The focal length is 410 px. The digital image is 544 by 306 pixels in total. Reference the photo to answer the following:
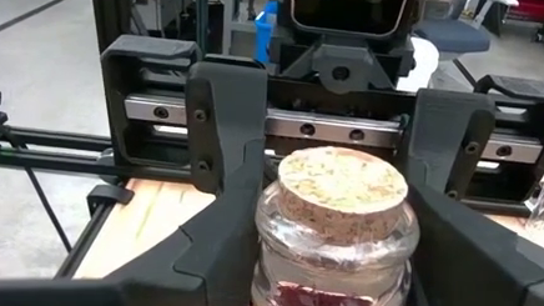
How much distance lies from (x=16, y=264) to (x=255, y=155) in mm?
1584

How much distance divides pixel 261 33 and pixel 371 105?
6.421 feet

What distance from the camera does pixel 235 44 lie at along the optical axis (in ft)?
9.491

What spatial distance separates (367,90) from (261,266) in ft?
0.296

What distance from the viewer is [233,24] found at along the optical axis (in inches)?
99.14

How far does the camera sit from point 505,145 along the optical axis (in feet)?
0.512

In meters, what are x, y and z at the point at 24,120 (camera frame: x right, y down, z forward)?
(-1.266, -0.170, 2.135)

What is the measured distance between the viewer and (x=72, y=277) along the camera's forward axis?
0.499 m

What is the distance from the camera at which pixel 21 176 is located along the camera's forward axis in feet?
5.825

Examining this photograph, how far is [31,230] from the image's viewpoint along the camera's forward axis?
60.63 inches

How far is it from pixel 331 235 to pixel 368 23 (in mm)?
107

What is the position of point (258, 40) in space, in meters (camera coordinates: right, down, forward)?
(-0.063, -0.578, 2.050)

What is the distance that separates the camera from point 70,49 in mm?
2891

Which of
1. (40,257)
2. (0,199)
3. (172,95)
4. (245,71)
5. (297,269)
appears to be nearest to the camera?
(297,269)

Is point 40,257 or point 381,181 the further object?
point 40,257

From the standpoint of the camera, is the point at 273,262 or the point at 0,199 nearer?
the point at 273,262

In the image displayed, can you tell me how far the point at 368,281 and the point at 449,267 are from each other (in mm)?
17

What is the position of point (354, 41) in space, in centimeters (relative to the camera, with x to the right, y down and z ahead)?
(3.4, -4.5, 16.0)

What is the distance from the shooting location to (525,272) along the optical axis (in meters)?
0.060

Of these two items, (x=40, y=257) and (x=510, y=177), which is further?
(x=40, y=257)

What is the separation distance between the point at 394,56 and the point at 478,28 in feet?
9.879

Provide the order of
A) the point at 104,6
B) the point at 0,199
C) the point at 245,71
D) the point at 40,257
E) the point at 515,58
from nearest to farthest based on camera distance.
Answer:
1. the point at 245,71
2. the point at 104,6
3. the point at 40,257
4. the point at 0,199
5. the point at 515,58

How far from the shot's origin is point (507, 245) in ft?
0.225
